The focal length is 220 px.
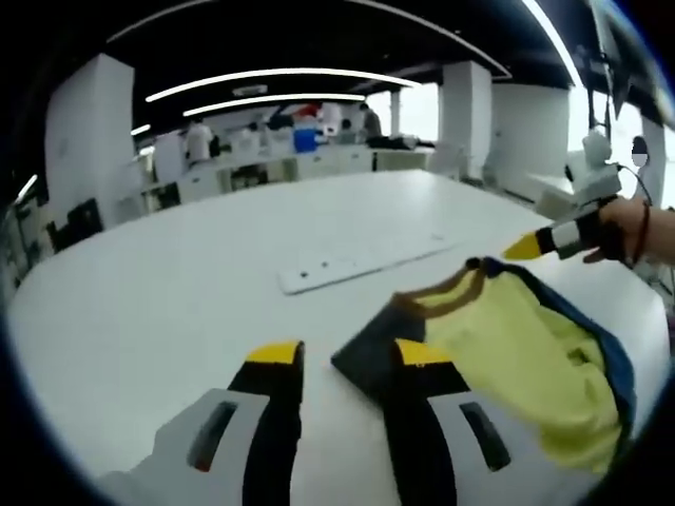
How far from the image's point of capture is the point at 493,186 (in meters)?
2.754

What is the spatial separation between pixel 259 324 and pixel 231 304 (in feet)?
0.176

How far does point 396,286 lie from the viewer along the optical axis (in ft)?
0.858

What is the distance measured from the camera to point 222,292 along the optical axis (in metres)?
0.250

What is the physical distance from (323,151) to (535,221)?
197.5 centimetres

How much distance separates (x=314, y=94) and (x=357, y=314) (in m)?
6.617

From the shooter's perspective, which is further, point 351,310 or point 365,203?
point 365,203

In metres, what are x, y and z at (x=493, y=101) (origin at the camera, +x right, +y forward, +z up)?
(3.035, 3.120, 3.007)

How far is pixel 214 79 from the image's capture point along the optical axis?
9.760 ft

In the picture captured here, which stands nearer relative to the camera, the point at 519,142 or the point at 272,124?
the point at 519,142

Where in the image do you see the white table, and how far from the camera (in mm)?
[158, 295], 233 mm

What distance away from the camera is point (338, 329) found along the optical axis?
8.10 inches

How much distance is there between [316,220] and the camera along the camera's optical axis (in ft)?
1.466

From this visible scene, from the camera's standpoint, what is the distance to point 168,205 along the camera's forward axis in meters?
2.541

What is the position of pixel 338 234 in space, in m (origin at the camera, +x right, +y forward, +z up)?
(-0.013, 0.387, 0.023)

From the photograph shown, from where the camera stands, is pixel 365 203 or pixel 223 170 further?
pixel 223 170

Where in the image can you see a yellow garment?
(517, 348)

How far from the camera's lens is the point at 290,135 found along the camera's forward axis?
196.5 cm

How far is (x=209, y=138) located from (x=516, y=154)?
5.864m
